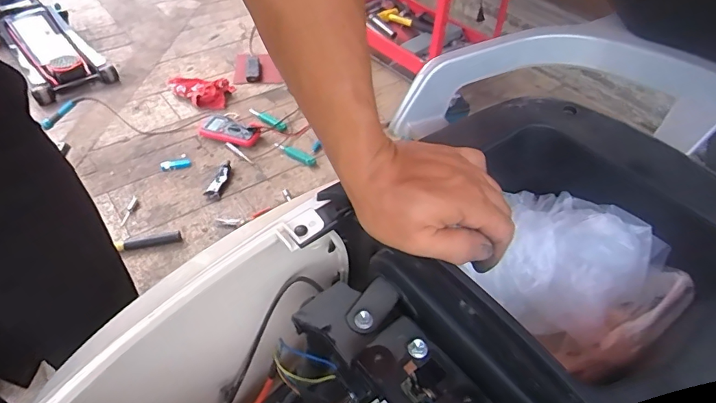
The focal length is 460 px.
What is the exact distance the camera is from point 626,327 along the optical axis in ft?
1.166

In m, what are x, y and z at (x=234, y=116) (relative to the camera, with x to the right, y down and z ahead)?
(-0.395, -0.272, 1.479)

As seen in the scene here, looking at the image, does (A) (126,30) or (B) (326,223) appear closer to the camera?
(B) (326,223)

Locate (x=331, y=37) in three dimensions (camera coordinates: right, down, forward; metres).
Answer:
(-0.015, -0.093, 0.263)

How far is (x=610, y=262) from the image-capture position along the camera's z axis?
374 millimetres

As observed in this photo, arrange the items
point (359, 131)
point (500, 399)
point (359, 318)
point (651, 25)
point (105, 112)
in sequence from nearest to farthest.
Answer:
1. point (359, 131)
2. point (500, 399)
3. point (359, 318)
4. point (651, 25)
5. point (105, 112)

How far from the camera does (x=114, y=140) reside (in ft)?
4.453

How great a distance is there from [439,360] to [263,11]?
0.258 meters

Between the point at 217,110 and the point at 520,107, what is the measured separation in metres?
1.250

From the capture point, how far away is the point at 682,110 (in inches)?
15.99

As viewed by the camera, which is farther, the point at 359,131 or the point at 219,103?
the point at 219,103

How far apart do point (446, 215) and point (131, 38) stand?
6.110 feet

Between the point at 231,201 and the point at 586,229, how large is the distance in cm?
102.4

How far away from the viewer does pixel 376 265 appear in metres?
0.397

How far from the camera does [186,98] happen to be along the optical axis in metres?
1.534

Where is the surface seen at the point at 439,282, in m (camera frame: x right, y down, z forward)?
(0.057, 0.056, 0.322)

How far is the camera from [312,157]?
4.557 ft

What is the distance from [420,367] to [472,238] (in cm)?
10.2

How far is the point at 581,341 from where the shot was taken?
14.26 inches

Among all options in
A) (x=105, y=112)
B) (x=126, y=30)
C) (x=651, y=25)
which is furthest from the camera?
(x=126, y=30)

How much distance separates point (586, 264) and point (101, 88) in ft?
5.342

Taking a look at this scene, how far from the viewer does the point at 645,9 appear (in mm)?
411
